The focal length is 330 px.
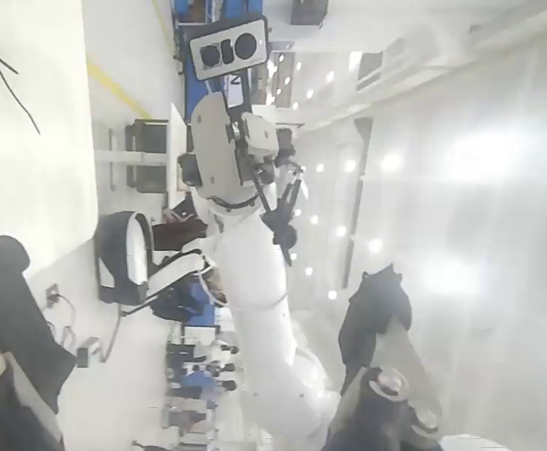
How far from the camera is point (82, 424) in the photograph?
1.898m

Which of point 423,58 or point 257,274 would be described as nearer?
point 257,274

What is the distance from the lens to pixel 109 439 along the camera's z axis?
95.97 inches

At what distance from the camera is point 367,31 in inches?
237.30

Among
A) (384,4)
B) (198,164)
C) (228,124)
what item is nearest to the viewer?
(228,124)

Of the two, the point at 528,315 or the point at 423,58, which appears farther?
the point at 423,58

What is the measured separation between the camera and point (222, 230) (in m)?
0.384

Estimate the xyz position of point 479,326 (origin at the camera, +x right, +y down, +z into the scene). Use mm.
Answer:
(2703, 1444, 5129)

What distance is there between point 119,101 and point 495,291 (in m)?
5.174

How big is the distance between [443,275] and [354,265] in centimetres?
146.2

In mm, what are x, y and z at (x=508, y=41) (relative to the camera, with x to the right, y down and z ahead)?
(2978, -2374, 5603)

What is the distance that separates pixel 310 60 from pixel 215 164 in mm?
7129

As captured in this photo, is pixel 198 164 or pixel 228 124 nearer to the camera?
pixel 228 124

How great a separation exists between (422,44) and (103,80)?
516.9cm

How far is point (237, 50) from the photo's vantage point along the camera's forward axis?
28.7cm

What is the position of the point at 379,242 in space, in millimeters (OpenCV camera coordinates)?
(1707, 364, 6239)

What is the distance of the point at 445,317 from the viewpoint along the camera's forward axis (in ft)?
17.856

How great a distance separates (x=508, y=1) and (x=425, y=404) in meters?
6.982

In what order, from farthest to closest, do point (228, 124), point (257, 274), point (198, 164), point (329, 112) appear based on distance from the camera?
1. point (329, 112)
2. point (257, 274)
3. point (198, 164)
4. point (228, 124)

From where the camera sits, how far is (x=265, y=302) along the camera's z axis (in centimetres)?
38.5

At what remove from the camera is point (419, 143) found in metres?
6.081

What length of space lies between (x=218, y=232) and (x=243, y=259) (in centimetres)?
4.6

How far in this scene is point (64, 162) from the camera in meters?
0.397
